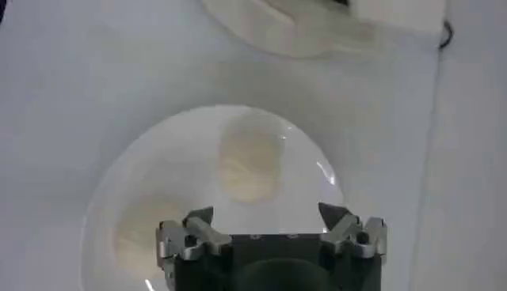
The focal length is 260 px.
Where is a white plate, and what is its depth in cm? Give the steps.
Location: (161, 182)
Edges: (82, 235), (317, 147)
Size in pixels = √((317 − 82)² + (235 − 147)²) = 251 px
Real size ≈ 27.8 cm
Distance = focal length × real size ÷ size in pixels = 260 × 27.8 ÷ 251 = 28.8 cm
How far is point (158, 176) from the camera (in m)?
0.287
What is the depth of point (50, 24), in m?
0.264
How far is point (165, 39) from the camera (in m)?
0.301
